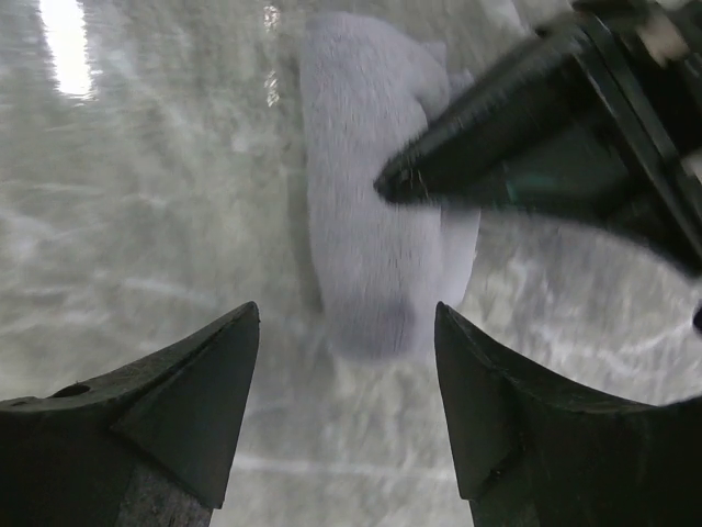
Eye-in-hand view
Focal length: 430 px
so is the plain grey terry towel @ [374, 85] left of the tool tip or what
(Y/N)
=> N
Tell me the along-axis distance from the gripper's tips to the plain grey terry towel @ [374, 85]. In millimetres, please.
=> 68 millimeters
